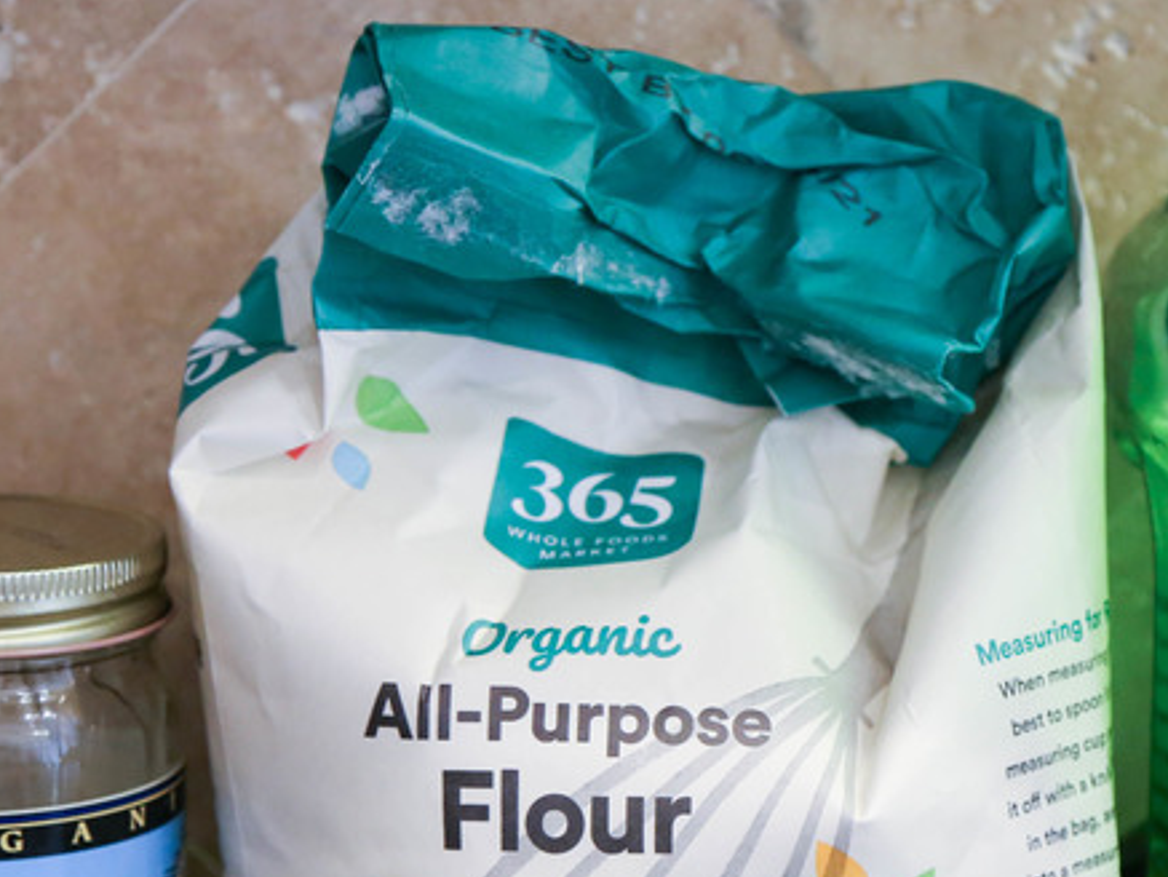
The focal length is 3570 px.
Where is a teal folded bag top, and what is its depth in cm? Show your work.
Pixel: (693, 220)
Opposite edges: (324, 167), (1062, 274)
Size in the image = √((1062 − 324)² + (274 − 167)²) = 746 px
Real size ≈ 13.2 cm
Depth = focal length × real size ÷ size in the image = 3570 × 13.2 ÷ 746 = 63.2 cm
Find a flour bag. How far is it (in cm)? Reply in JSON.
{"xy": [642, 541], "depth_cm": 62.9}
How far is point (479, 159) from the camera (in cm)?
61.9
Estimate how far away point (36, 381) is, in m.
0.705
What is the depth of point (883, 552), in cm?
63.7
